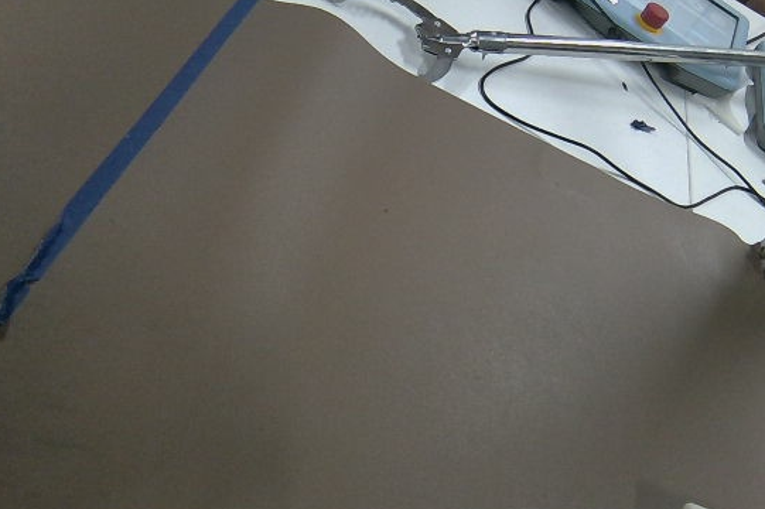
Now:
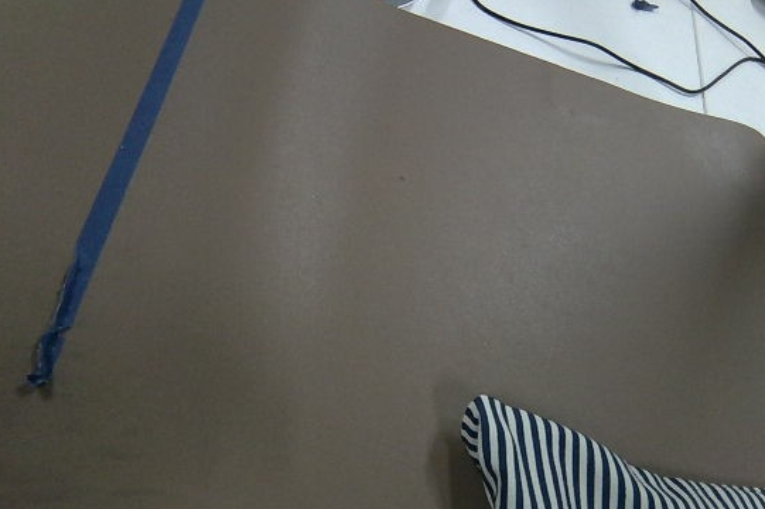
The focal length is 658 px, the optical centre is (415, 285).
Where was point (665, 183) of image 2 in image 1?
[640, 261]
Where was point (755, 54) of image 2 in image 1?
[744, 184]
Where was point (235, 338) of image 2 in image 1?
[197, 320]
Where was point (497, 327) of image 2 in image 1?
[457, 359]
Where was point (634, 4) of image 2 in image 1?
[633, 124]
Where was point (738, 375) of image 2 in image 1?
[696, 450]
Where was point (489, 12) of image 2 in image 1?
[497, 108]
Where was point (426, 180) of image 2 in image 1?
[409, 216]
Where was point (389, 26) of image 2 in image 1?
[400, 85]
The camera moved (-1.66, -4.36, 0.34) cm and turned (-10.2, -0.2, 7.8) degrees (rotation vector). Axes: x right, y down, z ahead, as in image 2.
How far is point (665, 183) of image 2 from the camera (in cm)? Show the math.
Match in image 1: (640, 261)
Lens distortion: small
Corrected for the turn = (640, 261) rotated by (10.2, 0.2, -7.8) degrees = (635, 110)
Disparity in y = 110 - 183 = -73 px
Pixels from centre = 110 - 285 = -175 px
Depth = (focal length * move down - pixels from centre * move ahead) / disparity = (658 * (-4.36) - (-175) * 0.34) / (-73) = (-2868.88 - (-59.5)) / (-73) = -2809.38 / (-73) = 38.5 cm
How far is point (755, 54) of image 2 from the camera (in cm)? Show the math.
Match in image 1: (744, 184)
Lens distortion: small
Corrected for the turn = (744, 184) rotated by (10.2, 0.2, -7.8) degrees = (738, 12)
Disparity in y = 12 - 54 = -42 px
Pixels from centre = 12 - 285 = -273 px
Depth = (focal length * move down - pixels from centre * move ahead) / disparity = (658 * (-4.36) - (-273) * 0.34) / (-42) = (-2868.88 - (-92.82)) / (-42) = -2776.06 / (-42) = 66.1 cm
